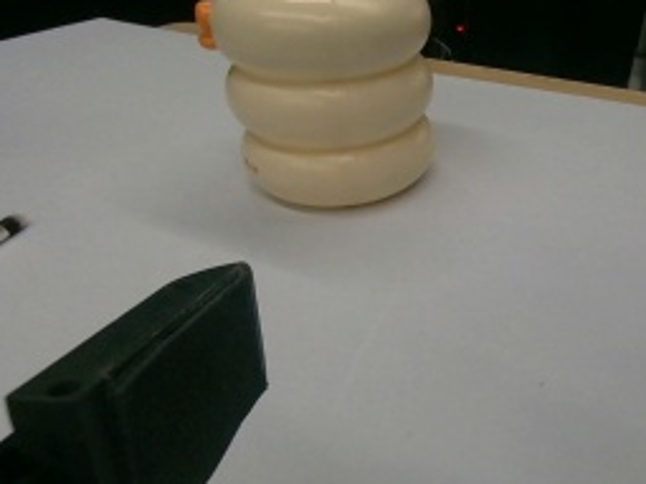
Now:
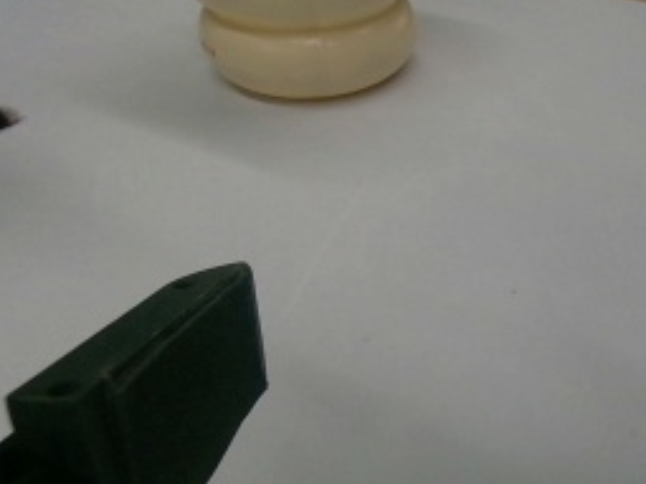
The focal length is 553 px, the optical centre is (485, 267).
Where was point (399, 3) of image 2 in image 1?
[420, 121]
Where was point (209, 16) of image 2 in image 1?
[251, 138]
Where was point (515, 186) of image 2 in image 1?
[534, 282]
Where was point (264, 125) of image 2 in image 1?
[300, 232]
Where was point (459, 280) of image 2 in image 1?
[490, 373]
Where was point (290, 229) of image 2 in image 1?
[329, 330]
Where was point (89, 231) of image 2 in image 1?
hidden
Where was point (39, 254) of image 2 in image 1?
hidden
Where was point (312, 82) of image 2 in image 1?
[344, 192]
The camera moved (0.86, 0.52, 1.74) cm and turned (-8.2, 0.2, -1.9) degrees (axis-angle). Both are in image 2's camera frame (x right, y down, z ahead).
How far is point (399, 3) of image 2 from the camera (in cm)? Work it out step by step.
In image 1: (420, 121)
Lens distortion: small
Without the rotation = (420, 121) rotated by (8.2, -0.2, 1.9) degrees = (421, 30)
Shift in y = 30 - 3 = 27 px
Pixels from centre = 30 - 267 = -237 px
Depth = (focal length * move down - pixels from centre * move ahead) / shift = (553 * 0.52 - (-237) * 1.74) / 27 = (287.56 - (-412.38)) / 27 = 699.94 / 27 = 25.9 cm
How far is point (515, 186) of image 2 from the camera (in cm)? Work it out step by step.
In image 1: (534, 282)
Lens distortion: small
Without the rotation = (534, 282) rotated by (8.2, -0.2, 1.9) degrees = (533, 204)
Shift in x = 533 - 515 = 18 px
Pixels from centre = 533 - 485 = 48 px
Depth = (focal length * move right - pixels from centre * move ahead) / shift = (553 * 0.86 - 48 * 1.74) / 18 = (475.58 - 83.52) / 18 = 392.06 / 18 = 21.8 cm
